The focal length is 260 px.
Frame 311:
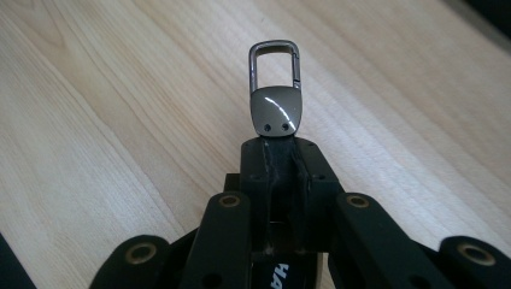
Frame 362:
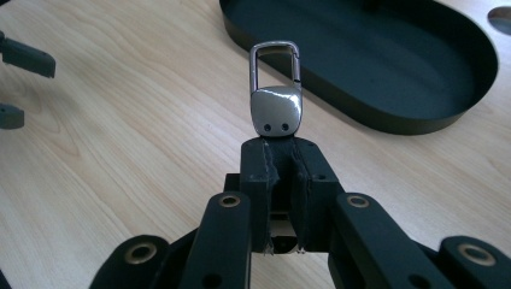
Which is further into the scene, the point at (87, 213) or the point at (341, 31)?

the point at (341, 31)

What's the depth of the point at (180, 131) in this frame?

25.7 centimetres

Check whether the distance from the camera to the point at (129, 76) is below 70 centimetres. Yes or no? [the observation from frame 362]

yes

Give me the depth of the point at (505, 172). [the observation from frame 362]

21.9 centimetres

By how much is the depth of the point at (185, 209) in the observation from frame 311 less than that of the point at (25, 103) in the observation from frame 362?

13.9 centimetres

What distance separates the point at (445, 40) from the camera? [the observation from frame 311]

15.1 centimetres

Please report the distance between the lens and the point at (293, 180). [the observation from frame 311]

9.0 centimetres

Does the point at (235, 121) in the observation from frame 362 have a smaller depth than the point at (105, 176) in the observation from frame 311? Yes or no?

no

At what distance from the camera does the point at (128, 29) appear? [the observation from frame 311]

16.8 centimetres

